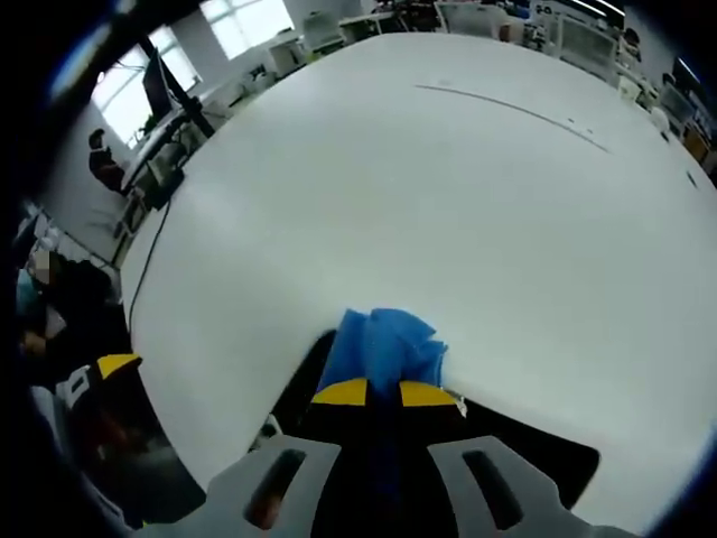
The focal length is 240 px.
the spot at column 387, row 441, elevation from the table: 3.5 centimetres
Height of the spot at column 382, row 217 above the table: 0.0 centimetres
